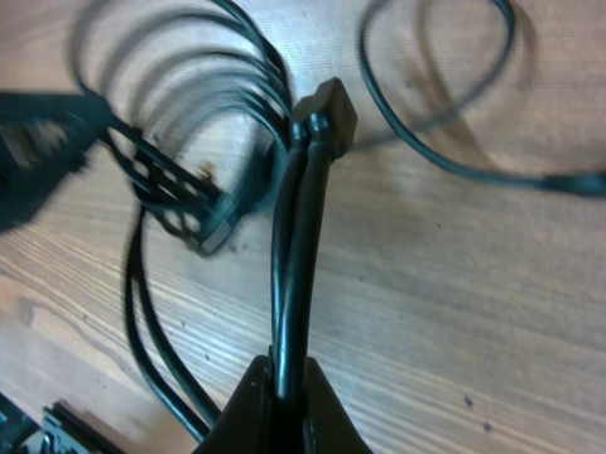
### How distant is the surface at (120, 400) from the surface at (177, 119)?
31.9 centimetres

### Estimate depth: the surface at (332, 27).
28.2 centimetres

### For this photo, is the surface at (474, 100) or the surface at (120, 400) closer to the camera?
The surface at (474, 100)

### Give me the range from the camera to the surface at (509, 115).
23.3 centimetres

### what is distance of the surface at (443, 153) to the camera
25.3 centimetres

